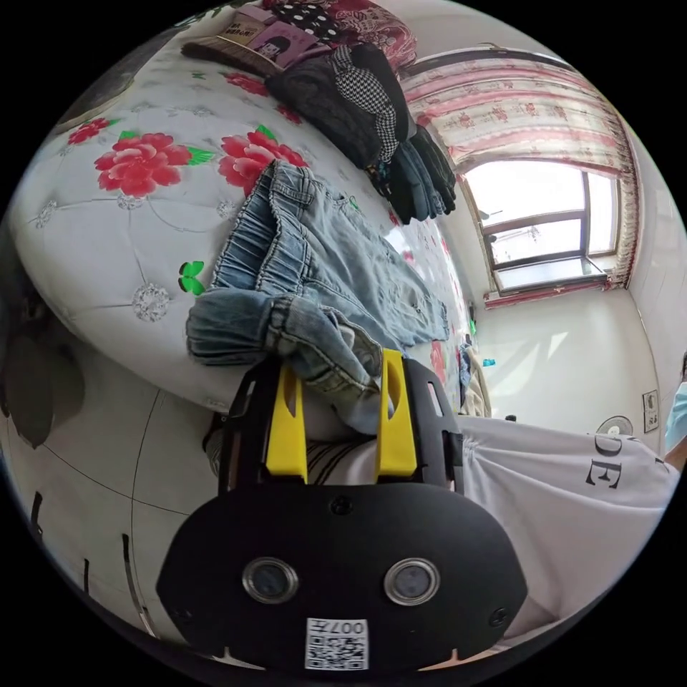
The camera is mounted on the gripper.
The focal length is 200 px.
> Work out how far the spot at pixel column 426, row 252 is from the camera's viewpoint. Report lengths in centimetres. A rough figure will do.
100
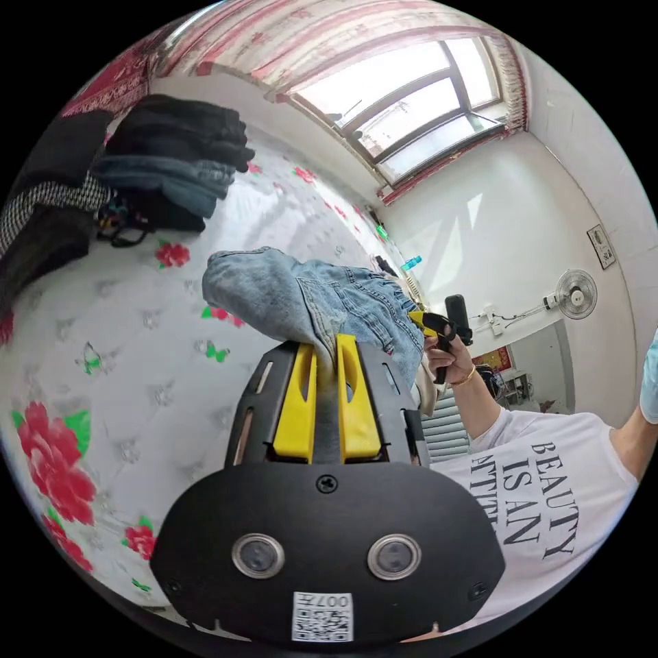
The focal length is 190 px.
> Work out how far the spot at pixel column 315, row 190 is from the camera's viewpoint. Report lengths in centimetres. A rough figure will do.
121
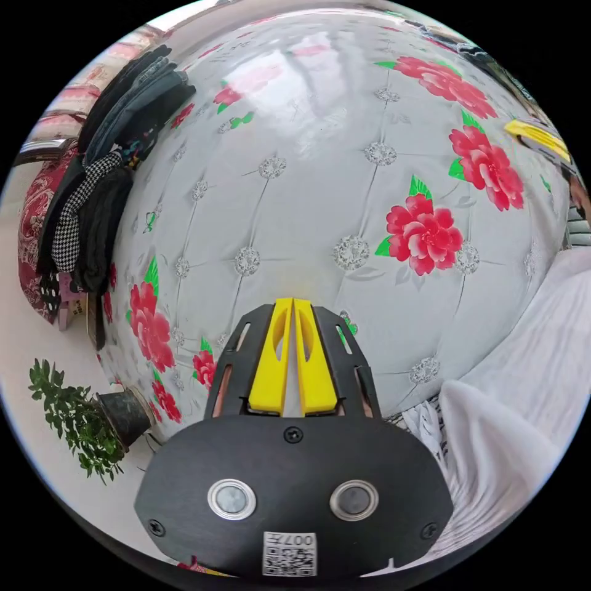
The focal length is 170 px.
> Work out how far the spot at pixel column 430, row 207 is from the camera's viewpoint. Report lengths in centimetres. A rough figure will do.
14
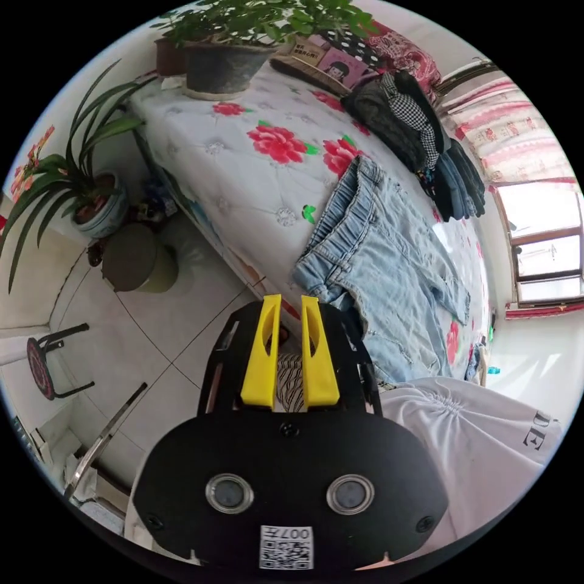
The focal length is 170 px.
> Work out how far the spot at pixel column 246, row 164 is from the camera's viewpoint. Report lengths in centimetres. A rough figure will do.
26
